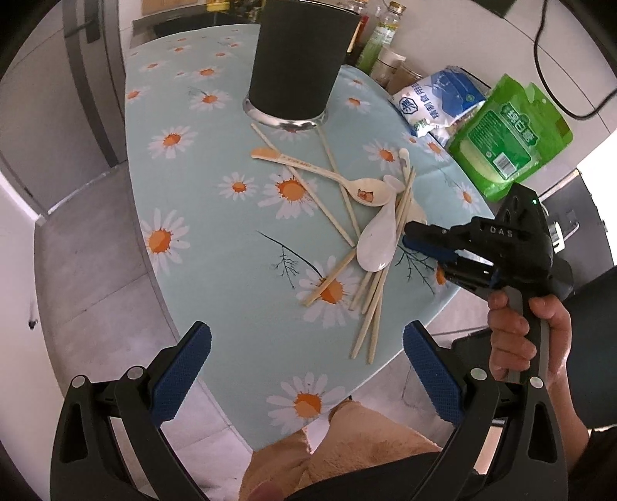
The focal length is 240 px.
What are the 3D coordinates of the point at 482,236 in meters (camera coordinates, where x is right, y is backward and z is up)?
(0.138, -0.155, 0.017)

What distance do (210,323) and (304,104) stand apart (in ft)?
0.843

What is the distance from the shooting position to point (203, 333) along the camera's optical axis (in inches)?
3.93

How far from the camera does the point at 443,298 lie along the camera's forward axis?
9.06 inches

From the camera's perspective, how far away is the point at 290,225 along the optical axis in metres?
0.217

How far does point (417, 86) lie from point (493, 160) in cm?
19.0

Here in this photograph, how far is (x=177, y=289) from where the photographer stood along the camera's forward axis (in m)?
0.170

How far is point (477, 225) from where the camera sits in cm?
15.2

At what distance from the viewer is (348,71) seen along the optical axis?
0.397 metres

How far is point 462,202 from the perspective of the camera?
308 millimetres

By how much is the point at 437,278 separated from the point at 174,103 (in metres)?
0.415

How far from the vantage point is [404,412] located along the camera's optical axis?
1.044 metres

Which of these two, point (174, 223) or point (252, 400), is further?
point (174, 223)

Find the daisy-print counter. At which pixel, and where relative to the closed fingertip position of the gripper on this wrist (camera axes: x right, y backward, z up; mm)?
(216,239), offset (-80, -64, 51)

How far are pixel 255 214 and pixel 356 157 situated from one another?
0.499ft

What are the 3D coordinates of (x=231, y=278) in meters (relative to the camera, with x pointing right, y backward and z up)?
(-0.064, -0.186, -0.016)

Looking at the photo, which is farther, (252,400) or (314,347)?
(314,347)

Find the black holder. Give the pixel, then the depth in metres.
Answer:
[297,62], 0.187 metres

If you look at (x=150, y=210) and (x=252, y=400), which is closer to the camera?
(x=252, y=400)
